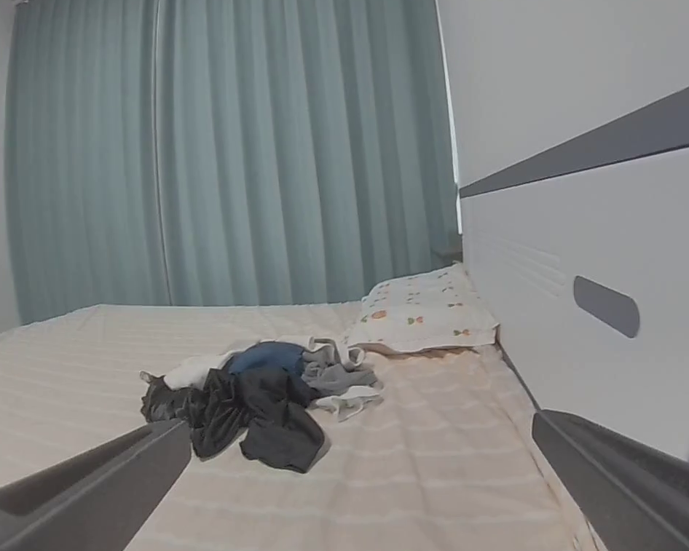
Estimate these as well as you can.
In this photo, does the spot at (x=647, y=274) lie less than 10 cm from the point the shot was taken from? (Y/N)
N.

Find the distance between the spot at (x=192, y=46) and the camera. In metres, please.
1.901 m.

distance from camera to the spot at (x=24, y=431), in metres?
0.646 m.

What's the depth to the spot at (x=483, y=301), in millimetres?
1085 mm.

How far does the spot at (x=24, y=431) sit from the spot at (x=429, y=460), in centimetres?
82.8 cm.

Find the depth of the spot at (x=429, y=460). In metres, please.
0.562 m.

